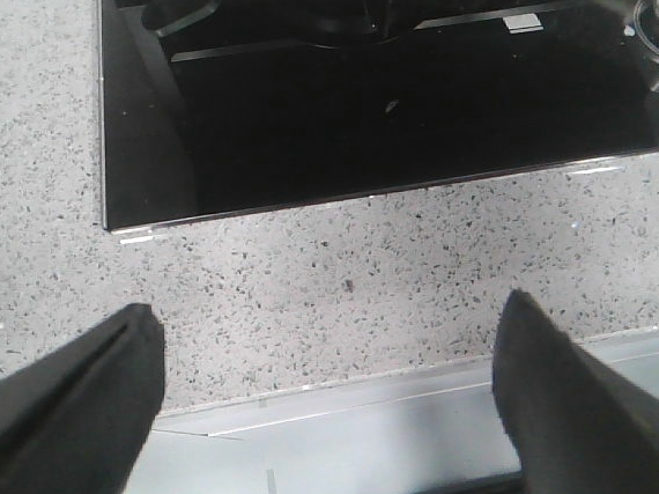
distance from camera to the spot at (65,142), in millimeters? 290 mm
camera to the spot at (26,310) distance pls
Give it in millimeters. 262 mm
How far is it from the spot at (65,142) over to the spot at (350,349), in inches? 7.0 in
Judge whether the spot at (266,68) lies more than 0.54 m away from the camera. nope
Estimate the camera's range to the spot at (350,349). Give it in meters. 0.253 m
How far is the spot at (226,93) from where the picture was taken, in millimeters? 295 mm
